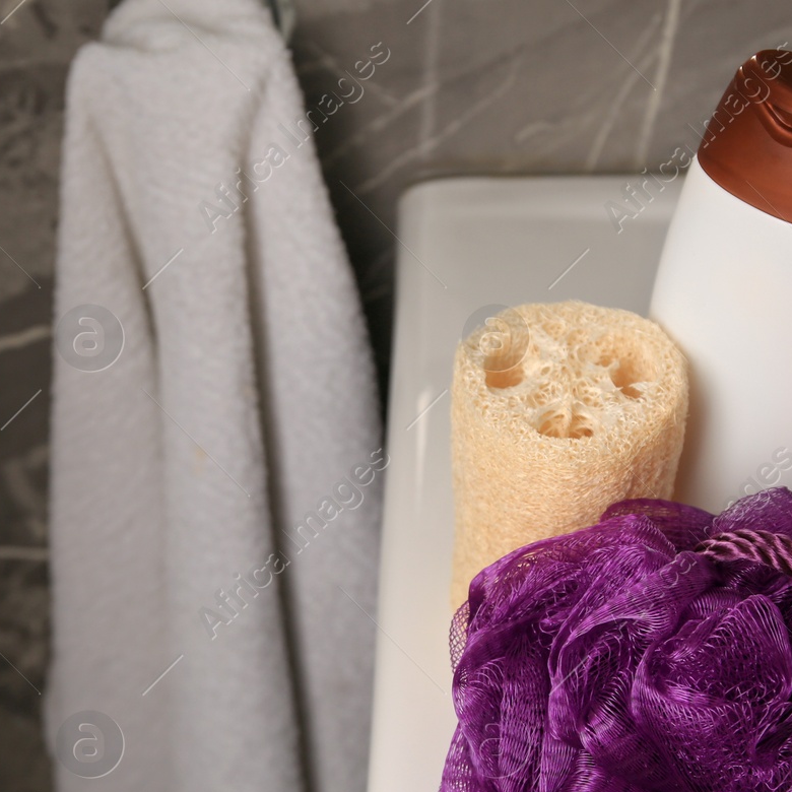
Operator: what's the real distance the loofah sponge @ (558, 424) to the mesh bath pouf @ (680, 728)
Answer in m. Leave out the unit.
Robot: 0.090
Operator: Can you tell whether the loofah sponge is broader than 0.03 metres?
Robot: yes
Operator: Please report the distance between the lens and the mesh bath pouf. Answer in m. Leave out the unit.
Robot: 0.338
